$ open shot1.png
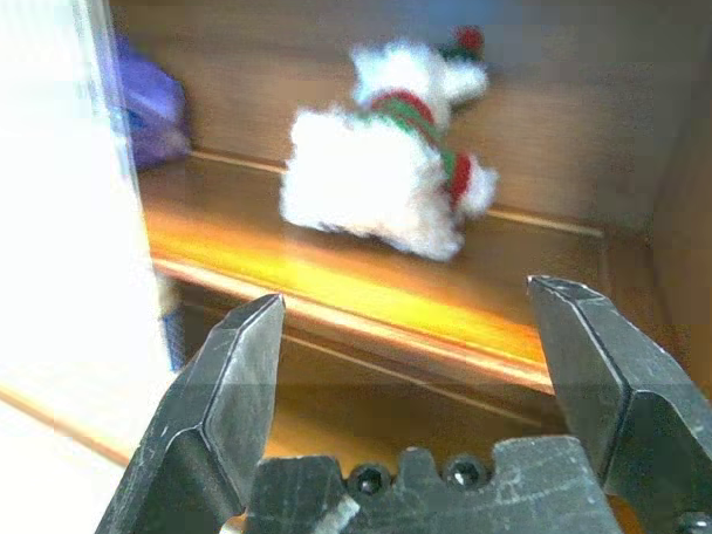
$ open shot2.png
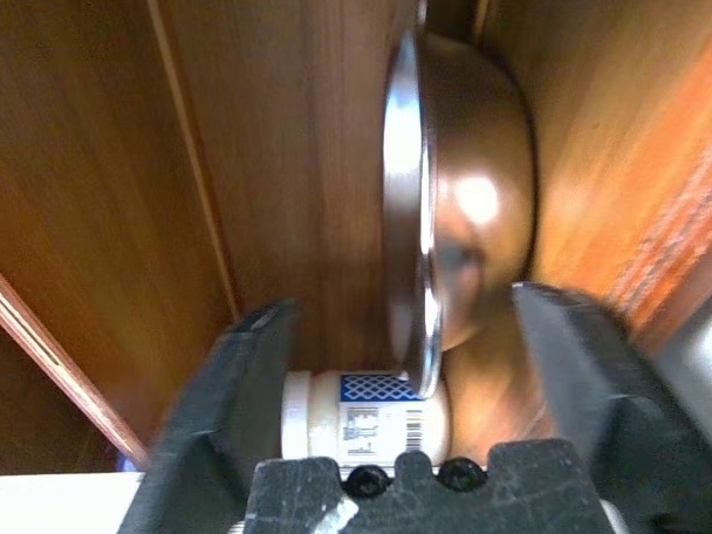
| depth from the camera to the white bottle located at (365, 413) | 26.7 cm |
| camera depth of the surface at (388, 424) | 26.4 cm |
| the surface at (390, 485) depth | 6.1 cm |
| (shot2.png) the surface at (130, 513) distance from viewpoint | 6.0 cm |
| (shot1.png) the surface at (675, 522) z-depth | 6.5 cm |
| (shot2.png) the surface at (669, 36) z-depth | 7.8 cm |
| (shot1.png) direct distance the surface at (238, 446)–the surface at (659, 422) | 6.7 cm |
